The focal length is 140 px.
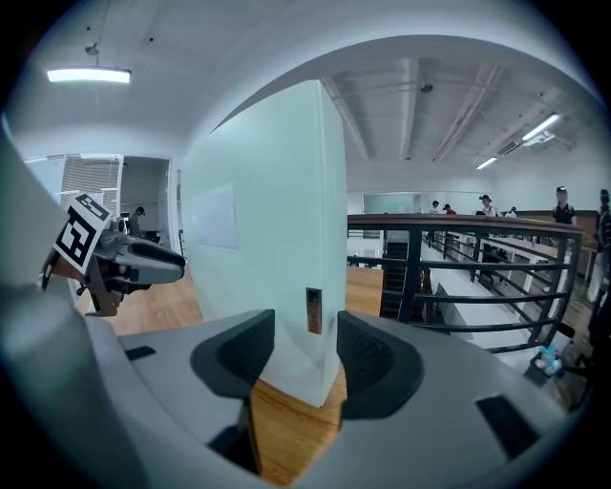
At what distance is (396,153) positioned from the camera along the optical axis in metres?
4.763

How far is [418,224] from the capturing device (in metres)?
0.562

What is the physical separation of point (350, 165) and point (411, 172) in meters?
2.768

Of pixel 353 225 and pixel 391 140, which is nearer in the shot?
pixel 353 225

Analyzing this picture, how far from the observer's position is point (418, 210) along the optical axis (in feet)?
19.009

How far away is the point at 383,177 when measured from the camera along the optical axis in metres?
5.684

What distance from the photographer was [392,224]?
62.9cm

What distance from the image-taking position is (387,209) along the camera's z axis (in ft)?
21.694

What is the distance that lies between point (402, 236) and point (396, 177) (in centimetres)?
277.0

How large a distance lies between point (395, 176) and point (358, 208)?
2345 millimetres

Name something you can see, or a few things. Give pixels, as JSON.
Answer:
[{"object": "slab", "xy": [263, 249]}]

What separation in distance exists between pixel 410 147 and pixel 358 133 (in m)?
2.234

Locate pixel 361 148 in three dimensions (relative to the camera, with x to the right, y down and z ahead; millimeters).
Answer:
(2129, -3505, 4697)

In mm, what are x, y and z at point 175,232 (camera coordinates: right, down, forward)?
(-2440, -155, 2149)

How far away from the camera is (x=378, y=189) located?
591.6 centimetres

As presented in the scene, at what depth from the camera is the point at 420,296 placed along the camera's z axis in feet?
1.921

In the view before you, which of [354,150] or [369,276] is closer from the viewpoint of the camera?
[369,276]
